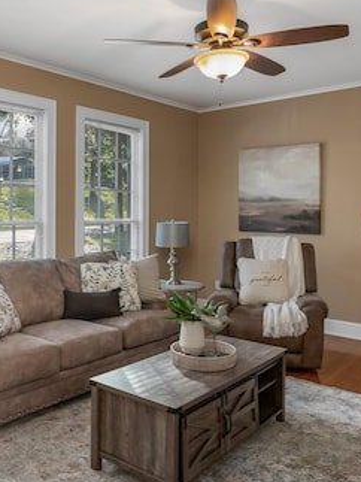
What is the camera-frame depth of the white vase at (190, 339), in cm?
270.1
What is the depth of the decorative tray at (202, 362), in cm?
262.0
